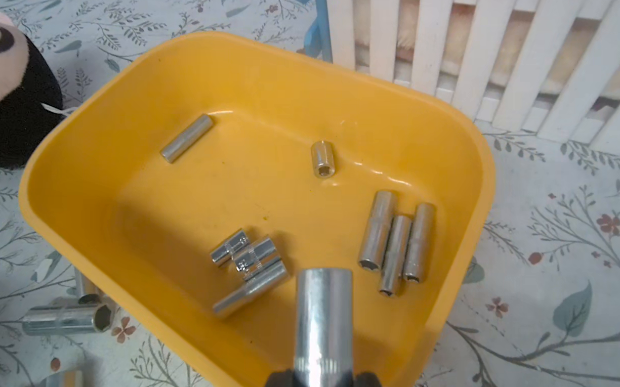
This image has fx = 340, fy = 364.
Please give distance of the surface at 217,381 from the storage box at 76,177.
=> Close to 0.173 meters.
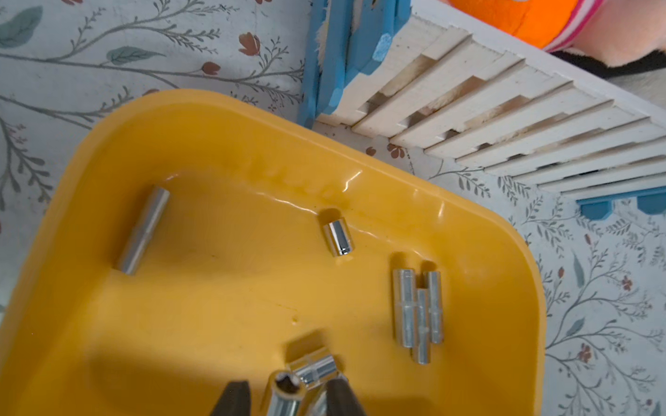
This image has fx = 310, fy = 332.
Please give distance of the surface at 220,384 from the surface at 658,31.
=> Close to 0.266 meters.
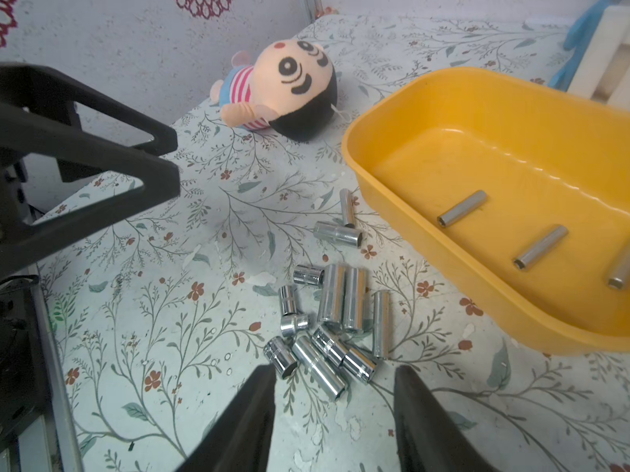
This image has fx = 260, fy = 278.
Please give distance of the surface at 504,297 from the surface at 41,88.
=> Close to 0.291 meters.
